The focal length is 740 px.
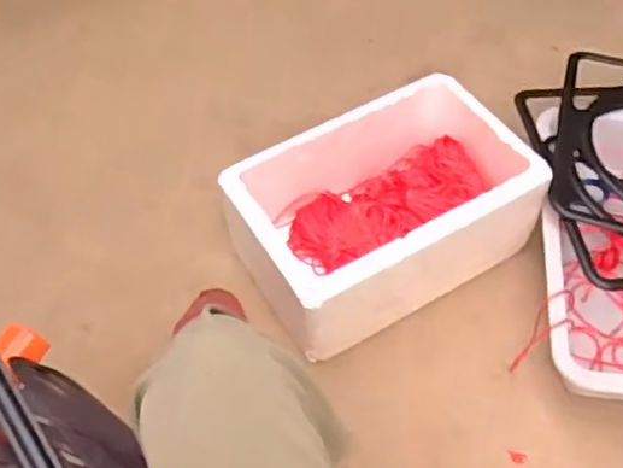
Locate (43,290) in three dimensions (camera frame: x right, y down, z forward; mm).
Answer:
(-358, 75, 988)

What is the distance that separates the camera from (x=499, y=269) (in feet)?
3.05

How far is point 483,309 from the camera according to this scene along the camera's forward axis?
903 mm

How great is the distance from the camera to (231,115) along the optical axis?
1180 millimetres

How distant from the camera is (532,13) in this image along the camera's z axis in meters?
1.30

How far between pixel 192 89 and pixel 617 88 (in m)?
0.66

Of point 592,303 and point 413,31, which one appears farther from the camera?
point 413,31

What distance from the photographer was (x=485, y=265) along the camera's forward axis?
92.7 centimetres

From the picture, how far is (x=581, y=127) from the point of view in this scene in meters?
0.94

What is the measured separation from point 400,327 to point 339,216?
157mm

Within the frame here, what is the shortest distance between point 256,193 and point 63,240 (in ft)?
1.08

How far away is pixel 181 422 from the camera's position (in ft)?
1.30

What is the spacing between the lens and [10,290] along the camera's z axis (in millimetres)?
958

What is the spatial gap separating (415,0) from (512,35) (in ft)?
0.70

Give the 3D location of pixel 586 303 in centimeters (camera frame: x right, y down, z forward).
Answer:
(33.9, 8.6, 90.9)

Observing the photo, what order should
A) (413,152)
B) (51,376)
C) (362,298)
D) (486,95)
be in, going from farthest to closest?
(486,95), (413,152), (362,298), (51,376)

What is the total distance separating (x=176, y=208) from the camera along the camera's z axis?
39.37 inches

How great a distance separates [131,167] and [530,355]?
68.2 centimetres

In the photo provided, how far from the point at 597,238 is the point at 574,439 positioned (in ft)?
0.89

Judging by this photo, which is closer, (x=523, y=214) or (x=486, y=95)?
(x=523, y=214)

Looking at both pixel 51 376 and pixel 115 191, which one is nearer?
pixel 51 376

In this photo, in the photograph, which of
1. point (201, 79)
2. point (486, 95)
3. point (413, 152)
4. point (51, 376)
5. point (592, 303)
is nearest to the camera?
point (51, 376)

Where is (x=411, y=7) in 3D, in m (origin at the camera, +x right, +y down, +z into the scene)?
(0.185, -0.418, 1.363)
